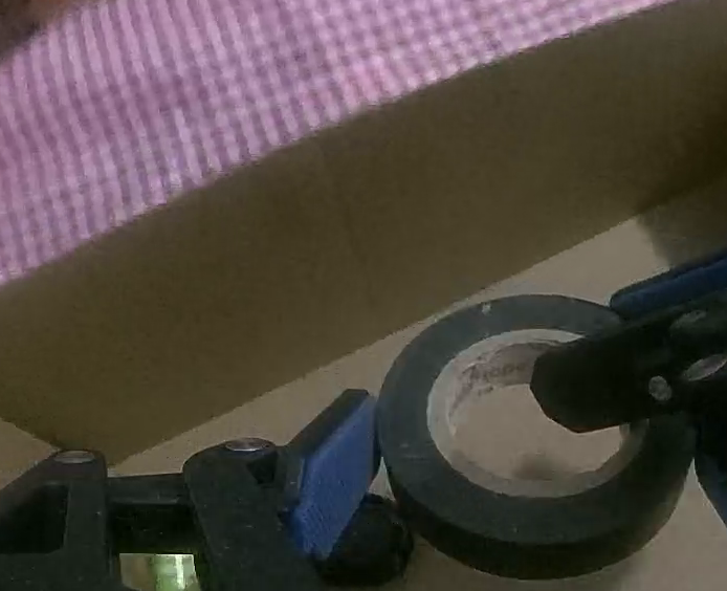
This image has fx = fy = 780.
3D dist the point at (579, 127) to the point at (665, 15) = 42 millimetres
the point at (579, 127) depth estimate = 219 millimetres
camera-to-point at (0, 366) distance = 195 millimetres
